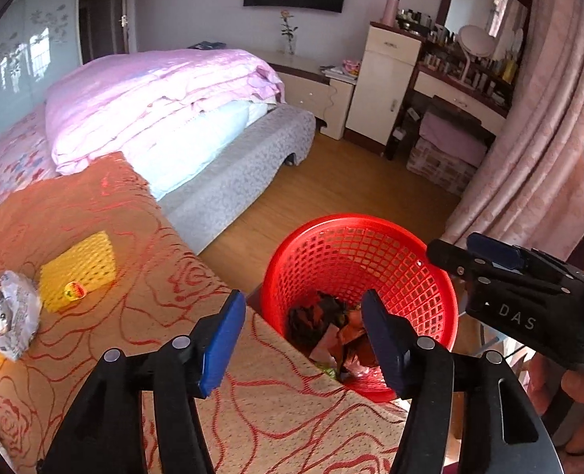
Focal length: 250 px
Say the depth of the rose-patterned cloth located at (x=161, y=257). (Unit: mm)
175 mm

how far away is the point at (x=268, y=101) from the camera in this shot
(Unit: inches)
37.6 in

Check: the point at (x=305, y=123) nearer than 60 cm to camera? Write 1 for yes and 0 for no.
0

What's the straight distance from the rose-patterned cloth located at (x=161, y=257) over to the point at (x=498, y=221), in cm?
87.8 cm

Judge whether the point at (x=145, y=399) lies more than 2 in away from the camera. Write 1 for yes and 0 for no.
1

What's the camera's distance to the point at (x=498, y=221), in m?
0.595 m

